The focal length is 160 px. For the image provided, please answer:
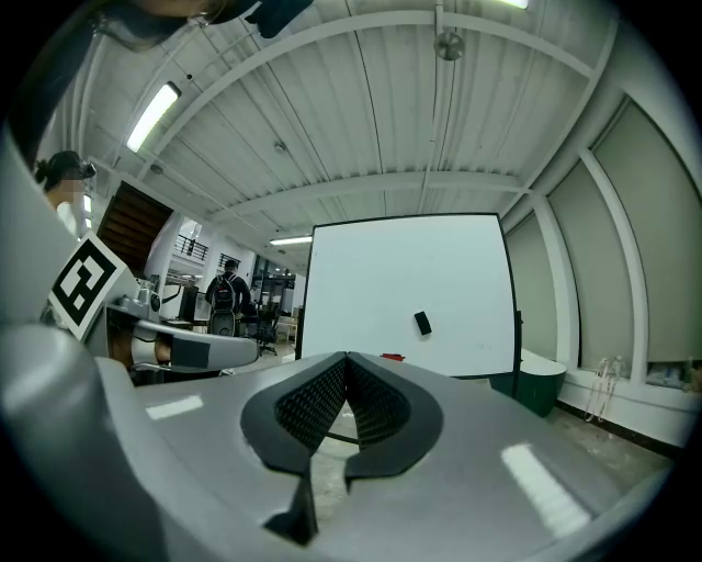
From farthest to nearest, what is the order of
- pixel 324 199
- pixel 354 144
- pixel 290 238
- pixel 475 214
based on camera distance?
1. pixel 290 238
2. pixel 324 199
3. pixel 354 144
4. pixel 475 214

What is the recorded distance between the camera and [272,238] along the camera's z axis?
317.0 cm

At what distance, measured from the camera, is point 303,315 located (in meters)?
0.862

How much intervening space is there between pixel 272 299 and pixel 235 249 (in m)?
1.332

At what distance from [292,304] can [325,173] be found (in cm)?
257.9

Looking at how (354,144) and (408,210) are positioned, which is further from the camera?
(408,210)

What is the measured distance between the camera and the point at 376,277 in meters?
0.790

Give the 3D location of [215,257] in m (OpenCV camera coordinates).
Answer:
(-2.576, -0.385, 2.605)

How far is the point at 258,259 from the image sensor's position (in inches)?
133.43

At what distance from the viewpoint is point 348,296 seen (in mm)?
810

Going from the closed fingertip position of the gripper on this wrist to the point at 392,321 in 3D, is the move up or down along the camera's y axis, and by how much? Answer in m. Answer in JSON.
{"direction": "down", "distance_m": 0.144}

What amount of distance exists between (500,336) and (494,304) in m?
0.146

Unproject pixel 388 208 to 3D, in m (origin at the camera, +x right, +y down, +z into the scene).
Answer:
(0.533, -1.005, 2.250)

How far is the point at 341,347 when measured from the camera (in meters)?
0.763

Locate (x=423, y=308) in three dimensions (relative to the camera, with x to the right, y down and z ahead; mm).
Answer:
(321, 139, 696)

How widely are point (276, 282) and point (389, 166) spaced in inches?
118.27

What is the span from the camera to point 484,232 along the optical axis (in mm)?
666

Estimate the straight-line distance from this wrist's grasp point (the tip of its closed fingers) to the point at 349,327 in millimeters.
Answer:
694

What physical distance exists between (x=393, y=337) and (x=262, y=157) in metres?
2.147

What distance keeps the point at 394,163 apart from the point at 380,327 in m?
1.700

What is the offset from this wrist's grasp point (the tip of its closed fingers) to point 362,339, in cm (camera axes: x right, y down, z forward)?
(5.7, 23.7, 63.9)

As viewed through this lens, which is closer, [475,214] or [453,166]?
[475,214]

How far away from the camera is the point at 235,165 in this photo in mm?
1532

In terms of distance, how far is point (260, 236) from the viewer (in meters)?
3.209

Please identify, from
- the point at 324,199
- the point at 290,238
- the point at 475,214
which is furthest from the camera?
the point at 290,238

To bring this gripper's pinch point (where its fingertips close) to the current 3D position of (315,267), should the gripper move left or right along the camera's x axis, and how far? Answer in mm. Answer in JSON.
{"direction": "left", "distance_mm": 195}

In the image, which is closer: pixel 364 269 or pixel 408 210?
pixel 364 269
